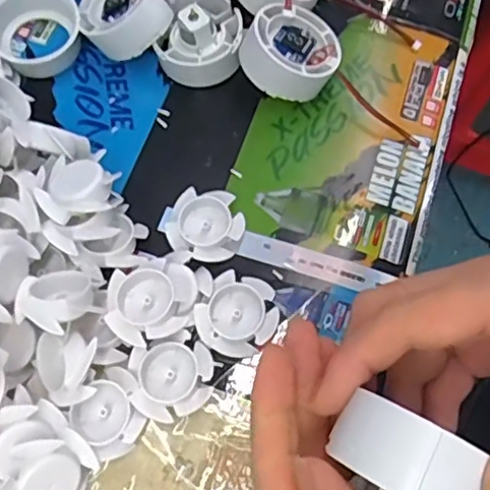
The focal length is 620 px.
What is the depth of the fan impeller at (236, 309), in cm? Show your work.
Endpoints: (231, 270), (231, 358)
Physical span ≈ 4.4 cm
Span in the image = 358 - 270 = 88 px
Depth = focal length × physical span / span in the image = 620 × 4.4 / 88 = 31.0 cm
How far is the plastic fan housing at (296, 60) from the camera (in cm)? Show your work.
Endpoints: (238, 53), (342, 53)
Physical span ≈ 6.0 cm
Span in the image = 342 - 238 = 104 px
Depth = focal length × physical span / span in the image = 620 × 6.0 / 104 = 35.8 cm
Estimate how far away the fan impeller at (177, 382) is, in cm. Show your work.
Endpoints: (129, 368), (214, 368)
Physical span ≈ 4.1 cm
Span in the image = 214 - 129 = 85 px
Depth = focal length × physical span / span in the image = 620 × 4.1 / 85 = 29.9 cm
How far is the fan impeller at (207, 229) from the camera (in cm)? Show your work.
Endpoints: (159, 225), (245, 225)
Physical span ≈ 4.6 cm
Span in the image = 245 - 159 = 86 px
Depth = focal length × physical span / span in the image = 620 × 4.6 / 86 = 33.2 cm
